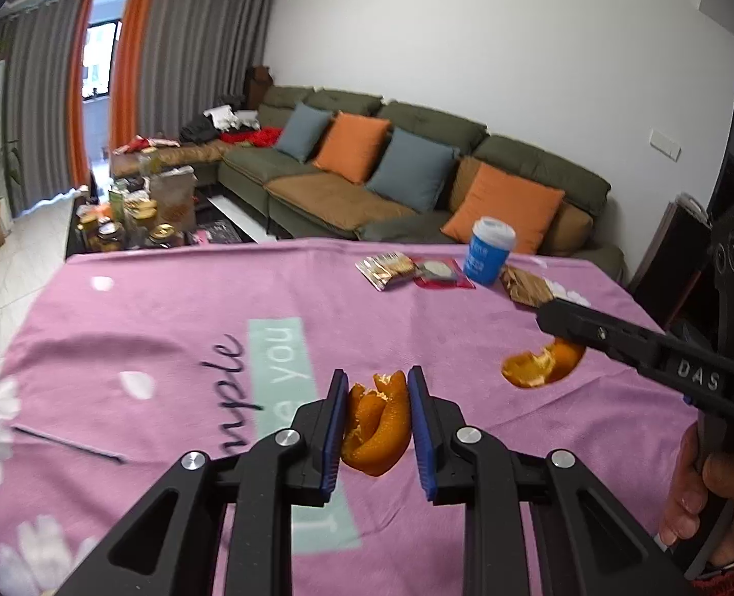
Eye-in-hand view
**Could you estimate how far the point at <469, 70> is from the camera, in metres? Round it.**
1.46

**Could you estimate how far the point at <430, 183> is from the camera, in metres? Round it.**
1.50

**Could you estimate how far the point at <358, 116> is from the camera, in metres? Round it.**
1.75

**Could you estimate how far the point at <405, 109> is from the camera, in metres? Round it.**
1.71

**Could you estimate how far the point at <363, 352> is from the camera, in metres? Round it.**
0.26

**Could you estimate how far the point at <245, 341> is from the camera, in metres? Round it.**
0.24

